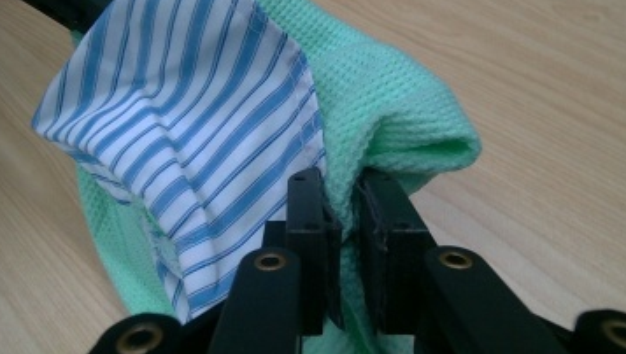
Input: depth from camera for the spot at pixel (458, 230)
In centimeters, please.
Output: 17.8 centimetres
Input: depth from camera for the spot at pixel (14, 132)
In centimeters, please.
Output: 21.4 centimetres
Input: depth from camera for the spot at pixel (146, 20)
In centimeters, please.
Output: 11.6 centimetres
Input: depth from camera for the spot at pixel (456, 18)
In centimeters, please.
Output: 24.7 centimetres
Input: depth from camera for the spot at pixel (62, 42)
In centimeters, please.
Output: 24.8 centimetres
Input: depth from camera for the spot at pixel (6, 204)
In centimeters, please.
Output: 19.2 centimetres
Input: How far is the spot at pixel (476, 118) from where the picture was taken? In centimeters, please.
Output: 20.8 centimetres
